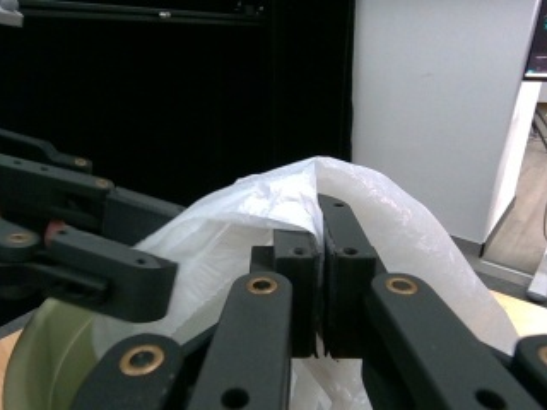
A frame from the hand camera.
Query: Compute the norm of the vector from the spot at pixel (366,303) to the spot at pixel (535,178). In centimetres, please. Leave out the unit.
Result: 332.6
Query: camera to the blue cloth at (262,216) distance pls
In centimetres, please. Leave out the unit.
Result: no blue cloth visible
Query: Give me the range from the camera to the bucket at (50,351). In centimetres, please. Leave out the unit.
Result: 19.9
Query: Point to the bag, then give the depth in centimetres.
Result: (417,231), 13.2 cm
